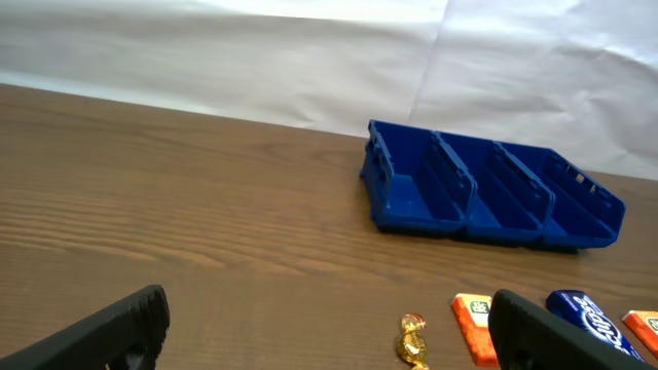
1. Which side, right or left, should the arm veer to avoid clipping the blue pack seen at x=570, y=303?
left
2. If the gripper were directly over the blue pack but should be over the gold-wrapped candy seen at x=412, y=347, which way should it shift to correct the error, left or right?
left
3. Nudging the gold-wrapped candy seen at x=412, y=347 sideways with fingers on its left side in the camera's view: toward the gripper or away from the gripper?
away from the gripper
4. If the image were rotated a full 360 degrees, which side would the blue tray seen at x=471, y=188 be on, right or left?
right
